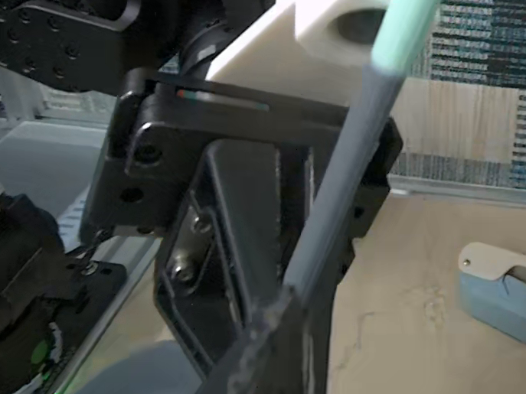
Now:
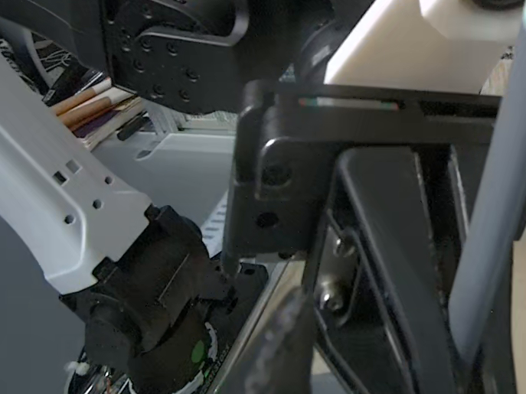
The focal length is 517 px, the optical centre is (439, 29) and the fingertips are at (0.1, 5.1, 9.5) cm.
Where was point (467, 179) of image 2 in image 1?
[318, 176]
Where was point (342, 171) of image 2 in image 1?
[209, 158]
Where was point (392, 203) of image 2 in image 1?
[250, 189]
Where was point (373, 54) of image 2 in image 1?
[250, 62]
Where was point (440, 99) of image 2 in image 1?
[307, 107]
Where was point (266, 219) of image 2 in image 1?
[131, 194]
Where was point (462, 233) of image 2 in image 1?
[306, 219]
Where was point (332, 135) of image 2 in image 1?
[205, 126]
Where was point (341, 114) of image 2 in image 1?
[215, 109]
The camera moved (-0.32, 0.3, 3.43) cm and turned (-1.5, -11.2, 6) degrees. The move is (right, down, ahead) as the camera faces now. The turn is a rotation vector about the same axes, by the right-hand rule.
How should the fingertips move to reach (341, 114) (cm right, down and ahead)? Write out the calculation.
In image 1: (215, 109)
Lens distortion: small
Corrected for the turn = (215, 109) rotated by (1.5, 11.2, -6) degrees = (336, 107)
Shift in y = 107 - 114 = -7 px, too small to triangulate
Estimated depth ≈ 14.6 cm
Right of the camera ≈ -2.8 cm
Down from the camera ≈ 2.2 cm
From the fingertips = (right, down, depth) - fingertips = (-2.8, 2.2, 14.6) - (0.1, 5.1, 9.5) = (-2.9, -2.9, 5.1) cm
Between the fingers? no
